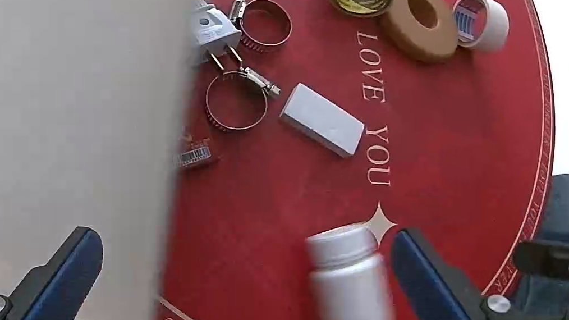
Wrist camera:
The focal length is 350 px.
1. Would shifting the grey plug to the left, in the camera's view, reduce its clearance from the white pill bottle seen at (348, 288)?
no
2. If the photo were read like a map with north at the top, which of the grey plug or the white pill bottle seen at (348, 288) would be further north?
the grey plug
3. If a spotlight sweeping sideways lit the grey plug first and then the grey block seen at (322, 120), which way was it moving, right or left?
right
